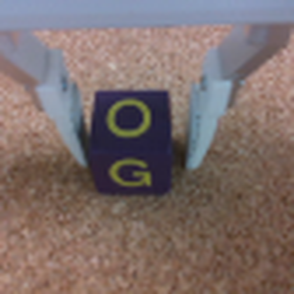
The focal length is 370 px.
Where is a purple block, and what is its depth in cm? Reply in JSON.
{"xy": [131, 152], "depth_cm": 16.0}
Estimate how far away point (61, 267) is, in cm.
15.6
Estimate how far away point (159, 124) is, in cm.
16.4
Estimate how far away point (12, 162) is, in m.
0.19
